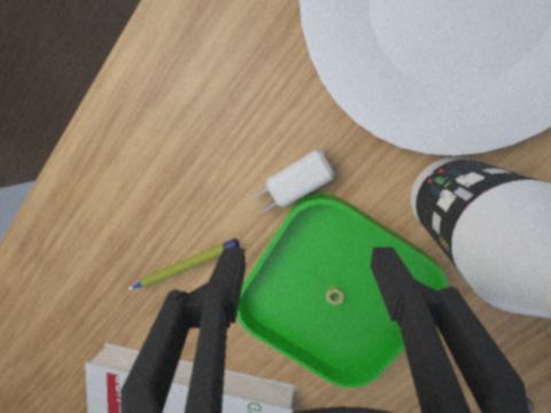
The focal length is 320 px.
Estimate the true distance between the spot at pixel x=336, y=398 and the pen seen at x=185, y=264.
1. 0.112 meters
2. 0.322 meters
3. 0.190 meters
3
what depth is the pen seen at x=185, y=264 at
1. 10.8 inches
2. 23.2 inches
1
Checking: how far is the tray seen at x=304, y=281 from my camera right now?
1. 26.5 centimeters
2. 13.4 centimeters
1
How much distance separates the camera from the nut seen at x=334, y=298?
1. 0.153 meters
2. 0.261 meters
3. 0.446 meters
2
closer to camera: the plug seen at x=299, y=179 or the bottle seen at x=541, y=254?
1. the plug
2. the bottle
2
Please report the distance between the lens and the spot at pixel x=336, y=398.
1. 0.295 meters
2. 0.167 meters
1
